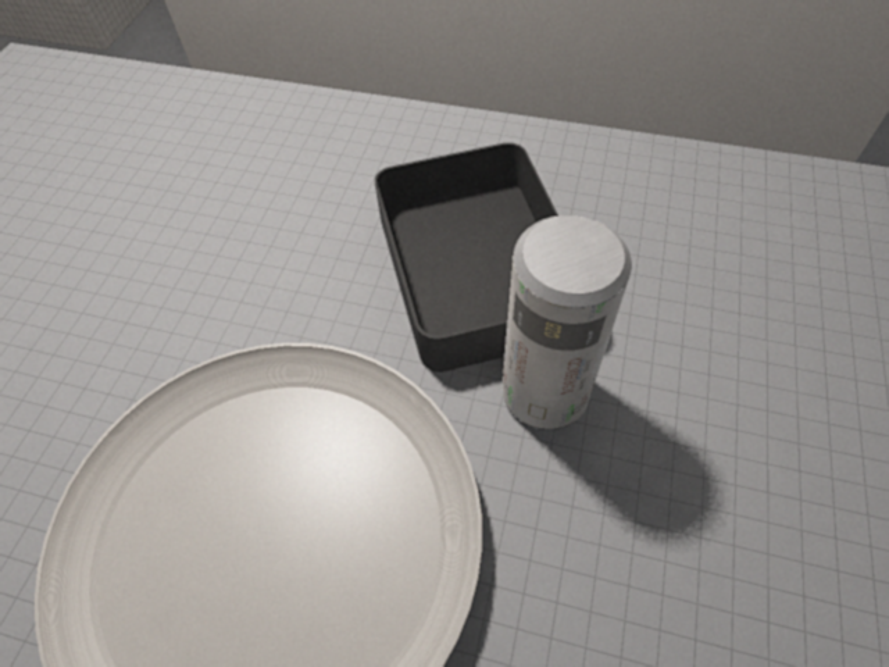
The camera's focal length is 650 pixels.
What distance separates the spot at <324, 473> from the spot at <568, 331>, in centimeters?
17 cm.
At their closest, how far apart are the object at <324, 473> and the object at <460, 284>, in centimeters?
2 cm.
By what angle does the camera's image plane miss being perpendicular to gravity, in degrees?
33 degrees.
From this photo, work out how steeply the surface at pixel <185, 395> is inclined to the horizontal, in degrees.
38 degrees.
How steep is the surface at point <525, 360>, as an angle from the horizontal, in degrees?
90 degrees.
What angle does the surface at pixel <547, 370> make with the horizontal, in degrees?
90 degrees.
